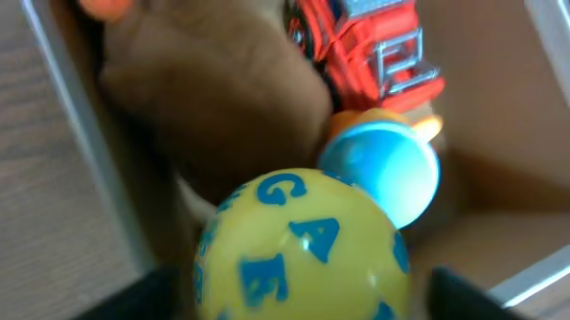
**Question:** Give me the depth of the brown plush at [209, 106]. Answer in a sentence.
**Answer:** Its depth is about 4.5 inches.

**Question:** Is my end effector aligned on the brown plush at [209, 106] inside 0.9 inches? True or false?
**Answer:** false

